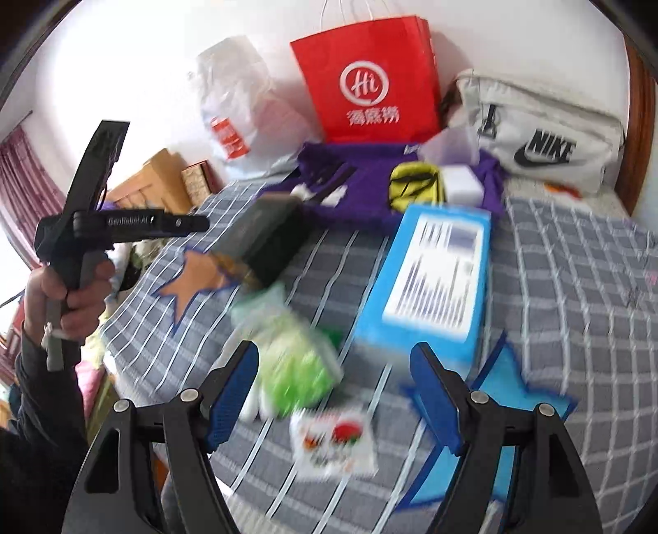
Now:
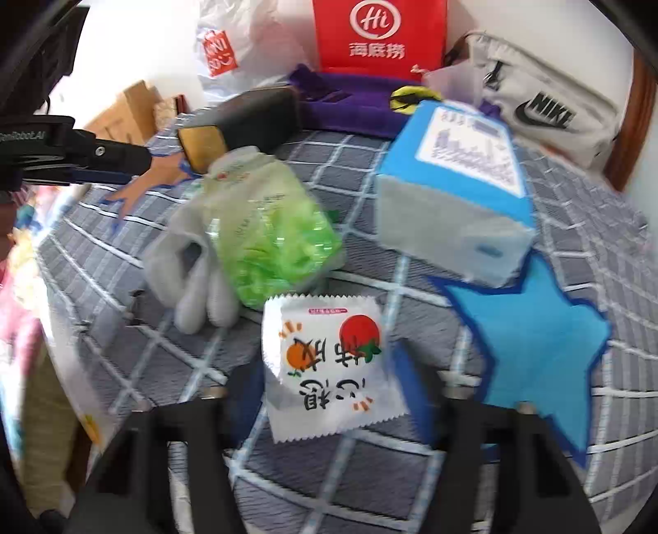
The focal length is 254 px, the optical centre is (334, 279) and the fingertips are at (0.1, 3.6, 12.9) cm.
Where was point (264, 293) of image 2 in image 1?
[291, 407]
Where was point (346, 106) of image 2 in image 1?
[346, 210]
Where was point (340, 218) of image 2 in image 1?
[343, 338]
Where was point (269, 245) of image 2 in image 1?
[291, 380]
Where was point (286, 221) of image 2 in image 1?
[299, 367]
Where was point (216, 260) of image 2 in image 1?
[261, 382]
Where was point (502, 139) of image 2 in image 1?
[476, 248]
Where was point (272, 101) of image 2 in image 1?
[282, 219]
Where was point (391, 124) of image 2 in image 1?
[387, 223]
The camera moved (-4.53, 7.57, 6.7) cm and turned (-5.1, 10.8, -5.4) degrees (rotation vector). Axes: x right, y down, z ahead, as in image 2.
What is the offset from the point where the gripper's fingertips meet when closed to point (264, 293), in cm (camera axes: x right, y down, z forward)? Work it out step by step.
Match in image 1: (291, 407)
Lens distortion: too large to triangulate
Estimated depth: about 11.5 cm
Right of the camera = (x - centre x) * depth / focal length = (264 - 334) * 11.5 / 254 = -3.2 cm
Down from the camera = (y - centre y) * depth / focal length = (293 - 279) * 11.5 / 254 = 0.6 cm
From the fingertips = (right, down, depth) - fingertips = (-3.2, 0.6, 11.5) - (0.1, 3.6, 12.9) = (-3.3, -3.0, -1.4) cm
Between the fingers? no
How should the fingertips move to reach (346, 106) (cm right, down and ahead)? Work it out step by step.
Match in image 1: (346, 210)
Lens distortion: too large to triangulate
Estimated depth: about 23.1 cm
Right of the camera: about 1.3 cm
Down from the camera: about -19.0 cm
From the fingertips = (right, down, depth) - fingertips = (1.3, -19.0, 23.1) - (0.1, 3.6, 12.9) = (1.2, -22.6, 10.2) cm
Between the fingers? no
